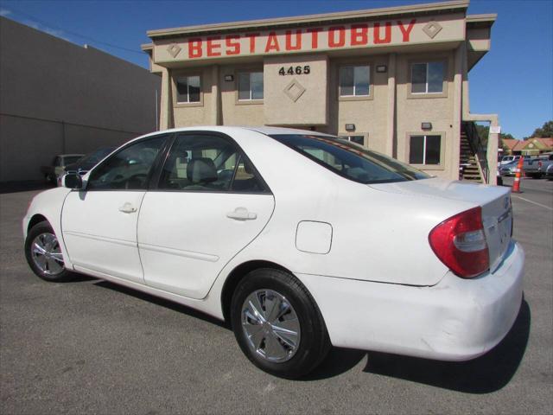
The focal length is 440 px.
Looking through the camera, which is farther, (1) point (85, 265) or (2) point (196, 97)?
(2) point (196, 97)

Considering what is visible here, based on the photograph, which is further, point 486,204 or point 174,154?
point 174,154

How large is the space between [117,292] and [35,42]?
24285mm

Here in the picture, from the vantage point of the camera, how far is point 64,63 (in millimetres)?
25641

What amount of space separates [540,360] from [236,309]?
221cm

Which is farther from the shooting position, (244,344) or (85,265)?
(85,265)

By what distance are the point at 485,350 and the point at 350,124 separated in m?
17.4

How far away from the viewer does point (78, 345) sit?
3.35m

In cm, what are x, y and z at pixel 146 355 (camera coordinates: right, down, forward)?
(-95, 108, 320)

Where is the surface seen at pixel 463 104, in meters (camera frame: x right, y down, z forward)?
(7.71, -4.25, 18.09)

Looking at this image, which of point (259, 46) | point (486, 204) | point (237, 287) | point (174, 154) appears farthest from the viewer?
point (259, 46)

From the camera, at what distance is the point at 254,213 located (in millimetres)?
2865

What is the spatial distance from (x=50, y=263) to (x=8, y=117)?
2152 centimetres

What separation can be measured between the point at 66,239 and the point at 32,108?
75.6ft

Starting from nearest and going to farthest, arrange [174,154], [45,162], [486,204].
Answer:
[486,204]
[174,154]
[45,162]

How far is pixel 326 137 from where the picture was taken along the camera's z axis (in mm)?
3701

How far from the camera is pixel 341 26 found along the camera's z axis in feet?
58.3

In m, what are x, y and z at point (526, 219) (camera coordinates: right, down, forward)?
(5.79, 0.27, 10.17)

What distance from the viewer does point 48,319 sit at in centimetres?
382

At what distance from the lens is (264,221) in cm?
281

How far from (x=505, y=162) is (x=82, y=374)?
38421 mm

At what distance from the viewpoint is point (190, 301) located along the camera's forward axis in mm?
3289

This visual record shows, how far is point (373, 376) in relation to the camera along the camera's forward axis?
295 centimetres
